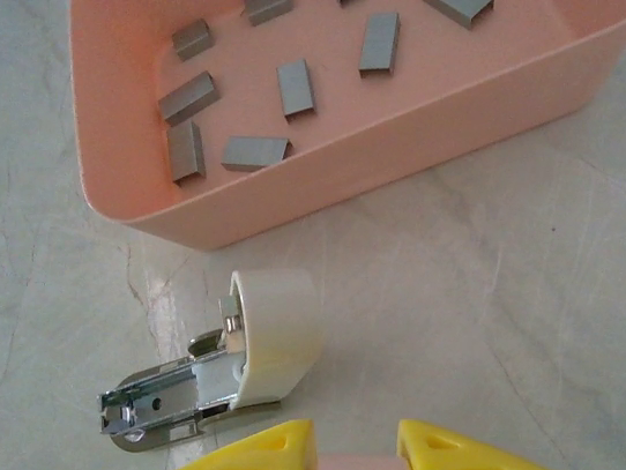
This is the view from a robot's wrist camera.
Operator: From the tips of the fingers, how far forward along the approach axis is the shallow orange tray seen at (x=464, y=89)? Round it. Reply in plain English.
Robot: Along the tool axis, the shallow orange tray seen at (x=464, y=89) sits beyond the tool tip by 0.06m.
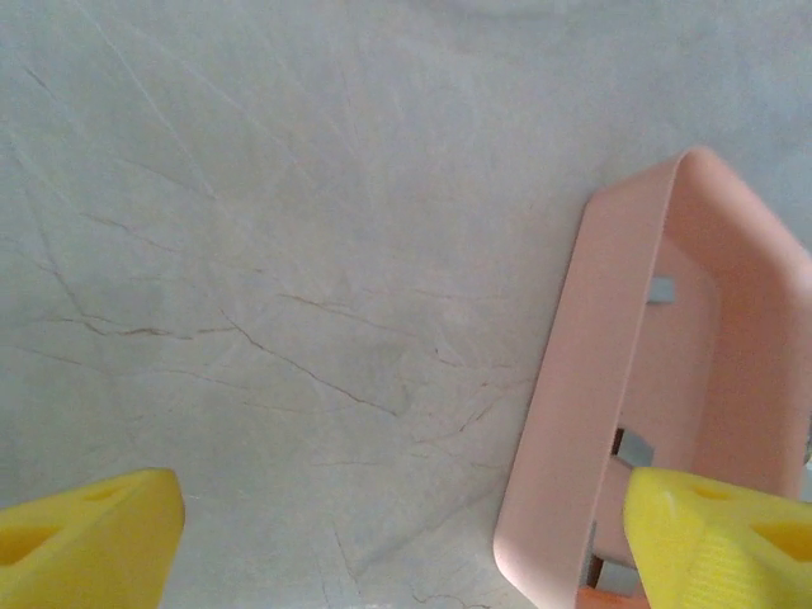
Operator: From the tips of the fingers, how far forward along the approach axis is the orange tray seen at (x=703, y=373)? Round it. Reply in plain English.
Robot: Along the tool axis, the orange tray seen at (x=703, y=373) sits beyond the tool tip by 0.15m.
